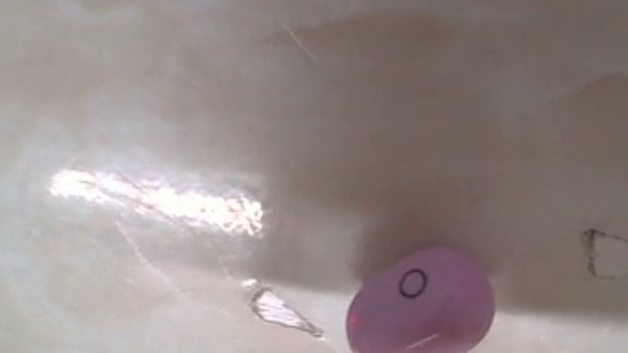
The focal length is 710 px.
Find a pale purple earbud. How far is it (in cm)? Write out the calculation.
Location: (418, 315)
Edges: (359, 289), (467, 350)
Apparent span = √((467 − 359)² + (350 − 289)²) = 124 px
True span ≈ 1.8 cm
Distance from the camera = focal length × true span ÷ apparent span = 710 × 1.8 ÷ 124 = 10.3 cm
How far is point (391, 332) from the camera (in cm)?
9.9
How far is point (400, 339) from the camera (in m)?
0.099
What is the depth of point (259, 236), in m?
0.108
